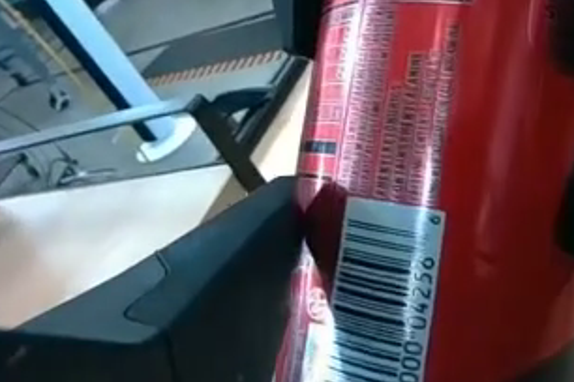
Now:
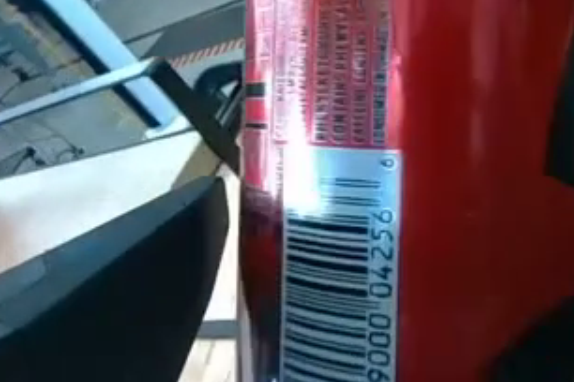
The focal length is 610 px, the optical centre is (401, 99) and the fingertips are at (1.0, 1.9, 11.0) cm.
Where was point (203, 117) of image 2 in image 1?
[231, 148]
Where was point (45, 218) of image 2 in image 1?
[73, 236]
